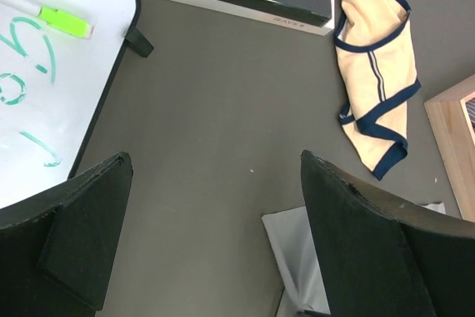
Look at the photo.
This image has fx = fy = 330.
Q1. How close are the fingertips to the wooden box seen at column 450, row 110, distance-wise?
1: 80.5 cm 2: 27.5 cm 3: 56.3 cm 4: 39.4 cm
A1. 4

Q2. Please estimate the fingertips' distance from the green marker seen at column 59, row 20.
1: 16.7 cm 2: 9.9 cm
A2. 1

Q3. How far does the hand need to go straight ahead to be even with the whiteboard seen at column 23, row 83?
1: 4.2 cm 2: 8.7 cm 3: 17.8 cm 4: 2.1 cm
A3. 2

Q4. Where does the whiteboard sit laterally compared with the fingertips?
1: left 13.9 cm 2: right 13.9 cm
A4. 1

